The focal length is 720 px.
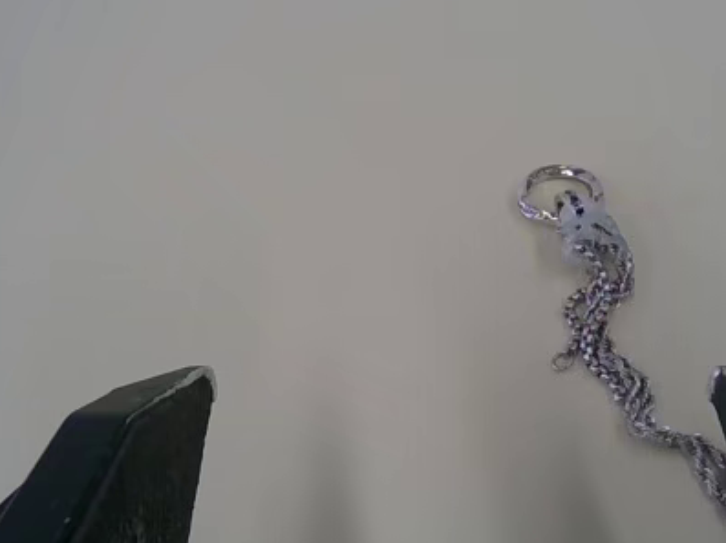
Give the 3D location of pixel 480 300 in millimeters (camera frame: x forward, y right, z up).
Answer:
(158, 26, -7)

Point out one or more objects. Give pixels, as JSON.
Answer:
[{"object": "thin silver chain", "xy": [598, 337]}]

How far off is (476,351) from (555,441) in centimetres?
2.5

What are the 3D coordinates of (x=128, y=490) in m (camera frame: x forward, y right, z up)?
(0.071, -0.023, -0.022)

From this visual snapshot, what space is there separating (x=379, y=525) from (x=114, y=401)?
0.07 metres

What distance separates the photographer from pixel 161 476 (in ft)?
0.26

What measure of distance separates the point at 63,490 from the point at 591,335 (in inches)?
4.37

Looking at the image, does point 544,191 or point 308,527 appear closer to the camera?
point 308,527

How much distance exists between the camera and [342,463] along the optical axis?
13.9 centimetres

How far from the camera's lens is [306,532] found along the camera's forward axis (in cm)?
13.1

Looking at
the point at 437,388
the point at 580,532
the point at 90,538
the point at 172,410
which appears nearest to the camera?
the point at 90,538

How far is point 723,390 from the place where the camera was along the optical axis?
0.09 meters

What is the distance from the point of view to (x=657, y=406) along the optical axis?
0.14 metres

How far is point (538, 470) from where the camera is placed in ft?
0.43

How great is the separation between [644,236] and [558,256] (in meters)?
0.02

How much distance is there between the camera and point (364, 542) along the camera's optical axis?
5.07 inches

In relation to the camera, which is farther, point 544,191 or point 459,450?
point 544,191

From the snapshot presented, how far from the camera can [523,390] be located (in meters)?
0.14
